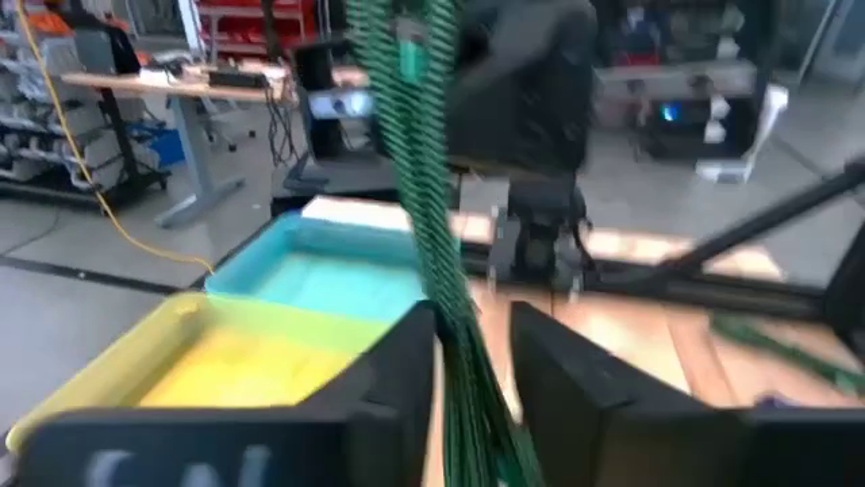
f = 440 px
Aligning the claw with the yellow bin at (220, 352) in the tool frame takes 24.3 centimeters left and 21.0 centimeters down.
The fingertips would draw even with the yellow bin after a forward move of 30.5 centimeters.
